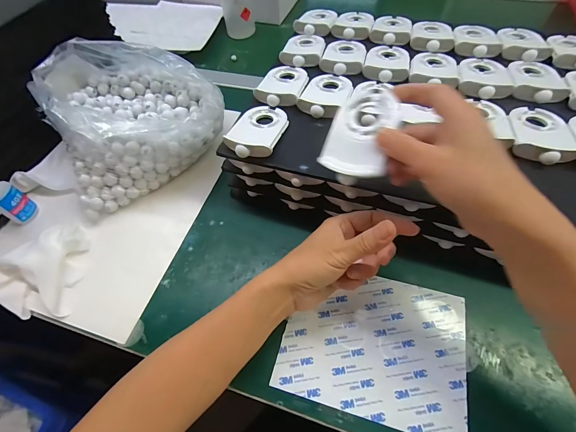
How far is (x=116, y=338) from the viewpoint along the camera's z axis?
0.318 meters

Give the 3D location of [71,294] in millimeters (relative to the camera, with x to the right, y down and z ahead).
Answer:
(-250, 91, 347)

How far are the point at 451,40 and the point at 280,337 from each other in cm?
45.4

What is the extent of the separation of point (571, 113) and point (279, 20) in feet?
1.901

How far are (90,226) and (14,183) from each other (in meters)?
0.131

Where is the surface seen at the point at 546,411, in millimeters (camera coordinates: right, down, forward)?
(227, 171, 263)

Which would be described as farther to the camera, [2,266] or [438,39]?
[438,39]

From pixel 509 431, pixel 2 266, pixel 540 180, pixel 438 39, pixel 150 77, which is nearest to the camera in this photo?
pixel 509 431

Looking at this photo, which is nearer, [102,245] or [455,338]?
[455,338]

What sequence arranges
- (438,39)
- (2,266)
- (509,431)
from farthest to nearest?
(438,39), (2,266), (509,431)

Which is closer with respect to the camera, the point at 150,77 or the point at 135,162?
the point at 135,162

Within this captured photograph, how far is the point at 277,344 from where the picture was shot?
0.998 ft

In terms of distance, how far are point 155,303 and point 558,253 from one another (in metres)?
0.354

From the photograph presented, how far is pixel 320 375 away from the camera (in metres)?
0.288

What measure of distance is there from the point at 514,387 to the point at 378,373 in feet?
0.395

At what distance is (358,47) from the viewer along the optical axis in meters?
0.437

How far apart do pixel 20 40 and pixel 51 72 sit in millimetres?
47

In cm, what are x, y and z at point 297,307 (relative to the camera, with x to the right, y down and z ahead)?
(0.9, 8.5, 27.9)

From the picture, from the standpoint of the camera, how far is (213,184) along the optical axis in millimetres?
430

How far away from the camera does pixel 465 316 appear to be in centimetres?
30.9

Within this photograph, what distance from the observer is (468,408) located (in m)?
0.266

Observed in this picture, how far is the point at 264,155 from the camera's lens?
0.330m

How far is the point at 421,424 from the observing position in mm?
261
